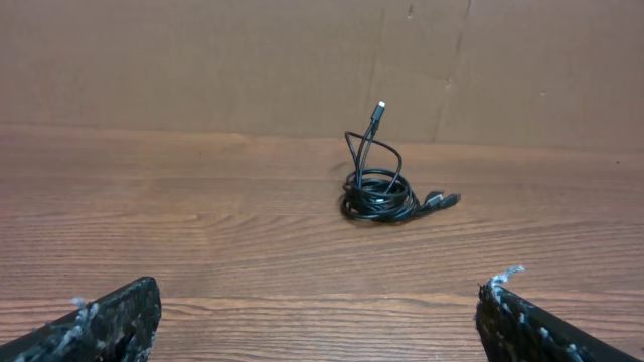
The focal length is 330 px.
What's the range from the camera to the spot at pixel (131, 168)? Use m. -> I'd estimate 0.466 m.
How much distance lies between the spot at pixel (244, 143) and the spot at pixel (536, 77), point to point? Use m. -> approx 0.553 m
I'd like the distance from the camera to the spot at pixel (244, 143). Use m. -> Roughly 0.571 m.
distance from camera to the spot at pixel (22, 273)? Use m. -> Maybe 0.295 m.
